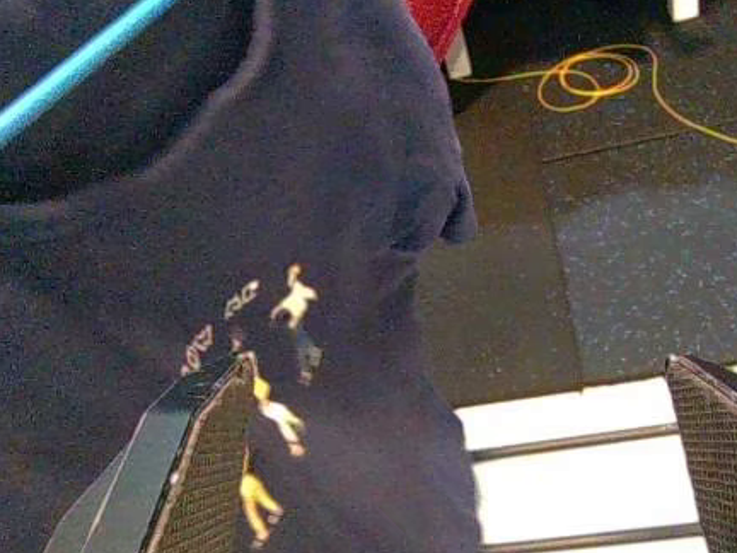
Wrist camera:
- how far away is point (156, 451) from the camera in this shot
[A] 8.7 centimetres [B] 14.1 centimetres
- A
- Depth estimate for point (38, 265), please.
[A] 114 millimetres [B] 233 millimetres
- B
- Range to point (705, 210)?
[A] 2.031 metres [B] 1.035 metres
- B
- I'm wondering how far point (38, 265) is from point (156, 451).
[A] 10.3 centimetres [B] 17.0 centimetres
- B
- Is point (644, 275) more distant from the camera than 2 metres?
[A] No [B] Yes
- A
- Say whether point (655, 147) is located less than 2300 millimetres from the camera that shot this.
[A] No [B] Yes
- B
